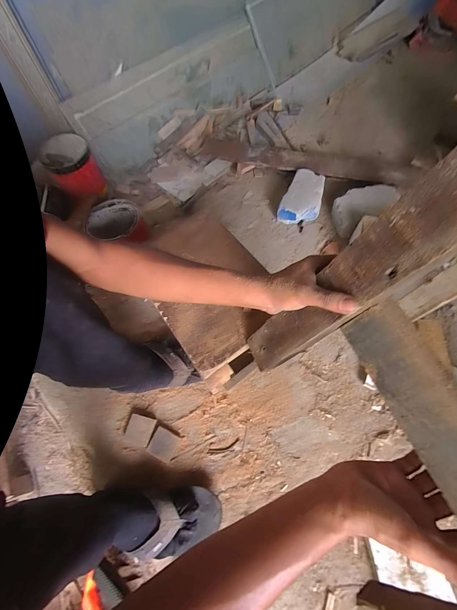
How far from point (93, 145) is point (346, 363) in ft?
3.542

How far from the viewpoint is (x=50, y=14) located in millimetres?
739

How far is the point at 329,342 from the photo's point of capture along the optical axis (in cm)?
66.9

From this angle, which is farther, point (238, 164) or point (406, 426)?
point (238, 164)

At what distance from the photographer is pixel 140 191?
930 millimetres

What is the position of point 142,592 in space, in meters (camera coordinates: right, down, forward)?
(-0.086, 0.286, 0.255)

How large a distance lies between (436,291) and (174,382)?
623mm

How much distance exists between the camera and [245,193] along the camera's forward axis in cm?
91.6

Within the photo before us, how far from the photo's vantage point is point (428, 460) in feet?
0.822

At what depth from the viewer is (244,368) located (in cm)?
61.3

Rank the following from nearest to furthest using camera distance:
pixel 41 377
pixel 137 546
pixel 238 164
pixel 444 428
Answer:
pixel 444 428 → pixel 137 546 → pixel 41 377 → pixel 238 164

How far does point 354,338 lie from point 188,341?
272 mm

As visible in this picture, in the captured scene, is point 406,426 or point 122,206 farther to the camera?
point 122,206

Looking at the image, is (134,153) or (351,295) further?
(134,153)

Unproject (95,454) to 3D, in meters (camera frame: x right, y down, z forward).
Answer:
(-0.302, 0.340, 0.583)

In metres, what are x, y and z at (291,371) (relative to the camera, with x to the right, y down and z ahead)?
(0.158, 0.166, 0.642)

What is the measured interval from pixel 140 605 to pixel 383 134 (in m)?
1.482

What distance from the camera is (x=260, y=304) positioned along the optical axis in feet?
1.122

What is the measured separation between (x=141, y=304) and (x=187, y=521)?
515 millimetres

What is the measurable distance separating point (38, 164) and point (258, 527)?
105.4 cm

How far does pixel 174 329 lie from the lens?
0.472 meters

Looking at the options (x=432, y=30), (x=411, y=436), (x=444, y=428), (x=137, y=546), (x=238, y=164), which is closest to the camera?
(x=444, y=428)

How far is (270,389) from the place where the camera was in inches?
24.57
